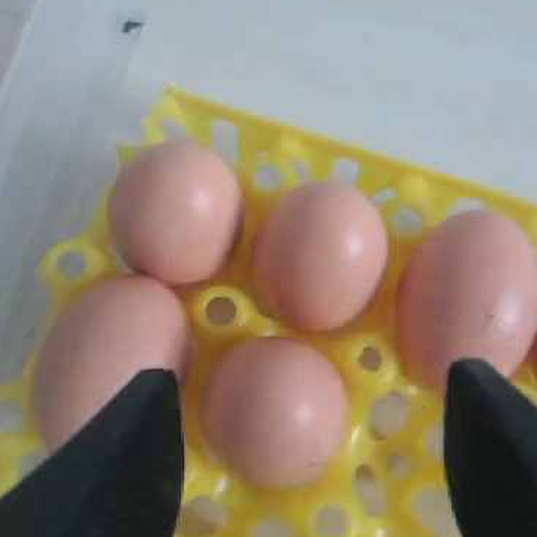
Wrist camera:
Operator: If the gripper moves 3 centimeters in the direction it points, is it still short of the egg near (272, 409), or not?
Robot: Yes.
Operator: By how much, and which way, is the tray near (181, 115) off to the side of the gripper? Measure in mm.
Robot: 44 millimeters left.
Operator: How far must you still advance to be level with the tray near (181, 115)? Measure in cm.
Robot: 16.0 centimeters.
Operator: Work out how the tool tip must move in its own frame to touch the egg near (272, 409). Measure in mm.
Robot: 9 millimeters left, 40 millimeters down, 60 millimeters forward.
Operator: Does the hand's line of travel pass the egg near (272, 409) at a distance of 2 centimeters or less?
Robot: No.
